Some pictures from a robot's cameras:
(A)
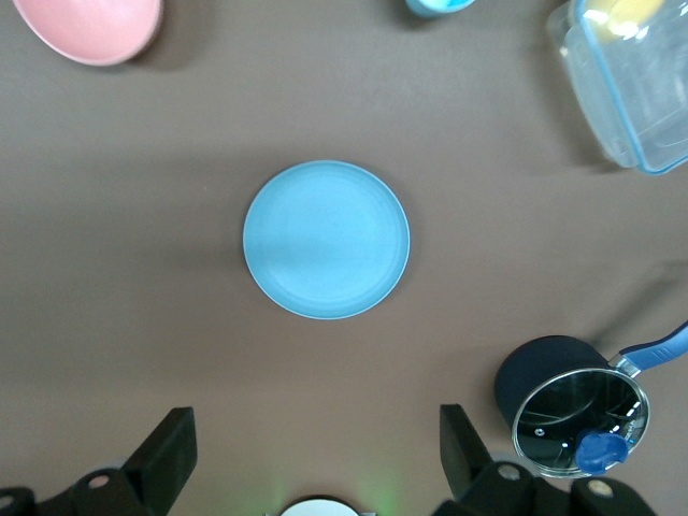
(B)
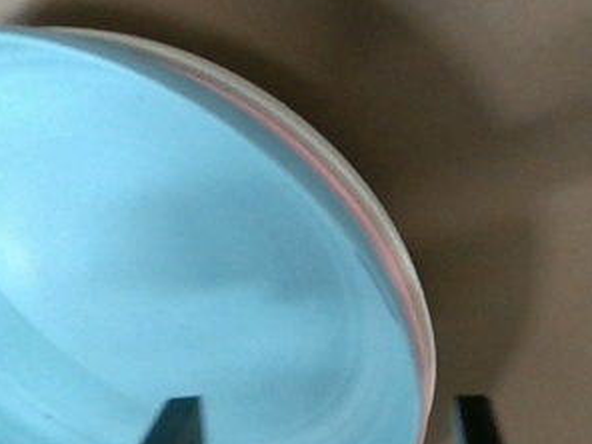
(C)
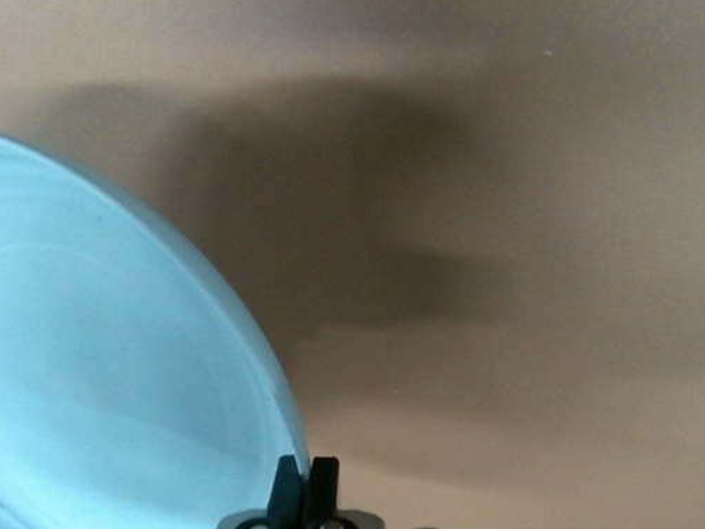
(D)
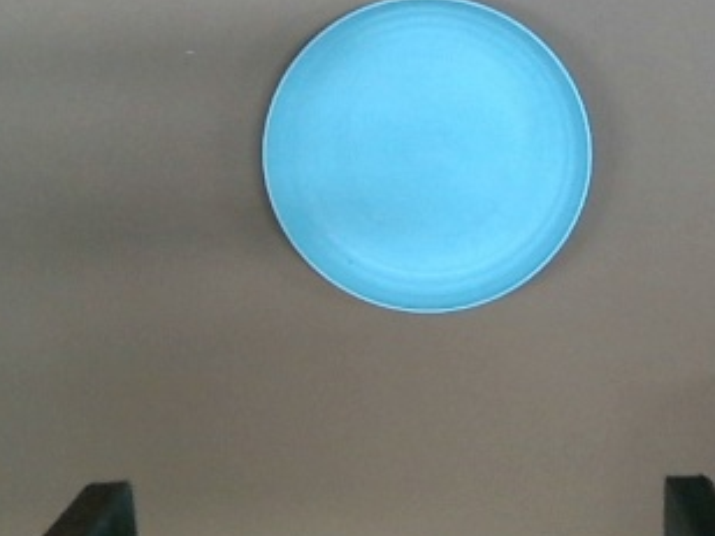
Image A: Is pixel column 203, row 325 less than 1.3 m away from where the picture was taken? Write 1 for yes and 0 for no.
1
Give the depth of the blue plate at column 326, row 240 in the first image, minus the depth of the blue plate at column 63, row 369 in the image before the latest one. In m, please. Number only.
0.331
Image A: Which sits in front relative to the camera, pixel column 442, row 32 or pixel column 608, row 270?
pixel column 442, row 32
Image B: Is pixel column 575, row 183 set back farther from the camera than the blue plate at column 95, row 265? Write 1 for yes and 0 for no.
0
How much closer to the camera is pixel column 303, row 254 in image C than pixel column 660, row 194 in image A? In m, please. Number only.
0.273
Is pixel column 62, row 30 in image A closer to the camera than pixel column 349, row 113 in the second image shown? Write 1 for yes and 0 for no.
0
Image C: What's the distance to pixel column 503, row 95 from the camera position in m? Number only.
0.180
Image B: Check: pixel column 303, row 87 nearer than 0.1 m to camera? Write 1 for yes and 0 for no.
0
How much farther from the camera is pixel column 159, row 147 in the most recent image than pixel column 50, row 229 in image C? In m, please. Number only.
0.420
